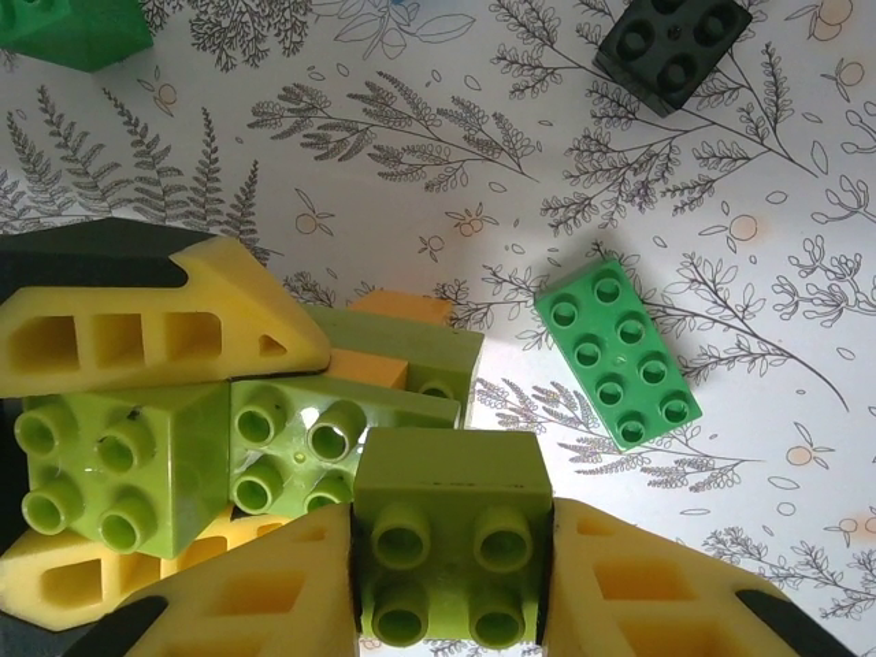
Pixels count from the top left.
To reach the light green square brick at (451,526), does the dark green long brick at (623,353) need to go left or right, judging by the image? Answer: left
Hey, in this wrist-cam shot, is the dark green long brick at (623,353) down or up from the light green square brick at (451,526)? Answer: up
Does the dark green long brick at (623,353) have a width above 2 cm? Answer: Yes.
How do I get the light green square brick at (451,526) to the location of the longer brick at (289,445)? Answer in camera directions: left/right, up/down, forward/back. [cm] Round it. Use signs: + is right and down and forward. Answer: [-3, -1, +3]
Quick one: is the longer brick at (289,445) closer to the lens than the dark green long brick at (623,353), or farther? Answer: closer
